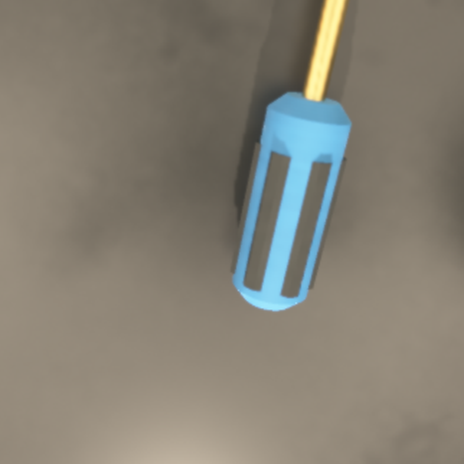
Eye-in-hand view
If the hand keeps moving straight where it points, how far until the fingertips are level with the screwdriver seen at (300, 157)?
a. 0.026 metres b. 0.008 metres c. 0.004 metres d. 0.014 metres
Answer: a
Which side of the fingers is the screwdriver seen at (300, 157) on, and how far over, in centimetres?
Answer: Right by 1.5 centimetres
